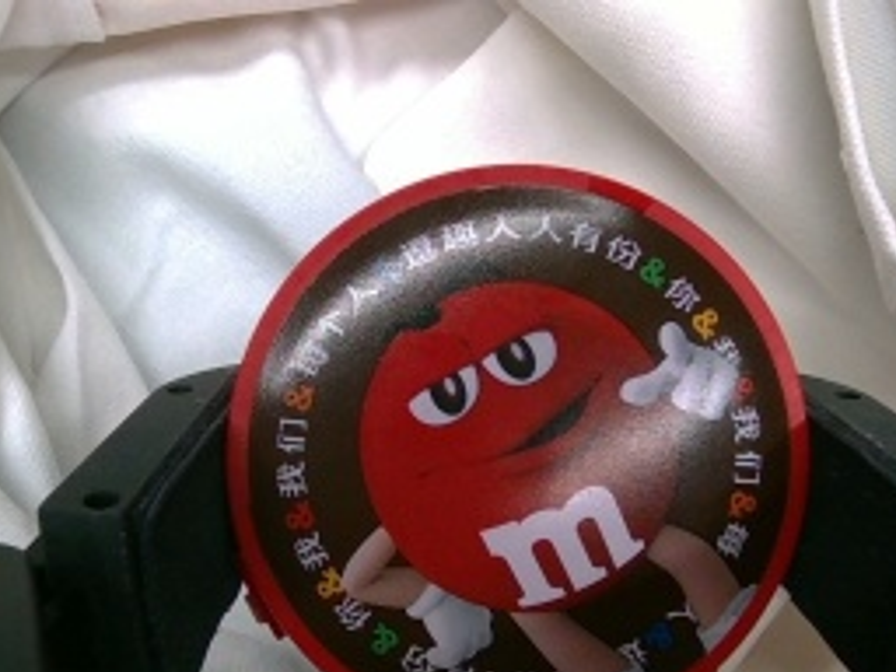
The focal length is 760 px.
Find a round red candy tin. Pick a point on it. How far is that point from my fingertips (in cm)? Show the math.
Where the fingertips would meet: pixel (523, 434), depth ≈ 11.2 cm
Round red candy tin: pixel (519, 414), depth ≈ 7.5 cm
Ahead = object depth − fingertip depth = 7.5 − 11.2 = -3.7 cm
Right of the fingertips ≈ -0.4 cm
Down from the fingertips ≈ -0.3 cm
Distance = √(ahead² + right² + down²) = √((-3.7)² + (-0.4)² + (-0.3)²) = 3.7 cm
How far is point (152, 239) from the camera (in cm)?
18.6
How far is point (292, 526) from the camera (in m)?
0.076
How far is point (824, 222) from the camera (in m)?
0.154
